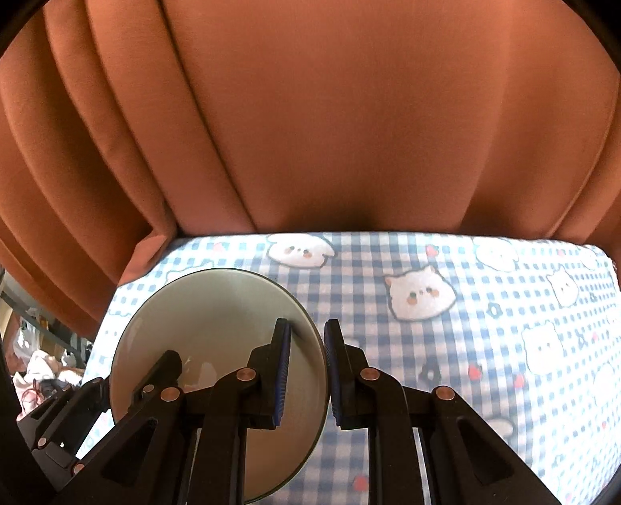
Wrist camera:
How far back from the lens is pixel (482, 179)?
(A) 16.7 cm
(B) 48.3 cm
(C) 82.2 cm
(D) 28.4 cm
(D)
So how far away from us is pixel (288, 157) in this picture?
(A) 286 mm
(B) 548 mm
(A)
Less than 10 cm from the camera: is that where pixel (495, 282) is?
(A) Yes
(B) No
(B)
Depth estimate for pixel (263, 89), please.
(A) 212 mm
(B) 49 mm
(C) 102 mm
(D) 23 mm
(A)
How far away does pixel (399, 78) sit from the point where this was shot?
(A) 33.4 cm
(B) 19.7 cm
(B)
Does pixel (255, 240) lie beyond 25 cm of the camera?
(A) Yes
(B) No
(A)
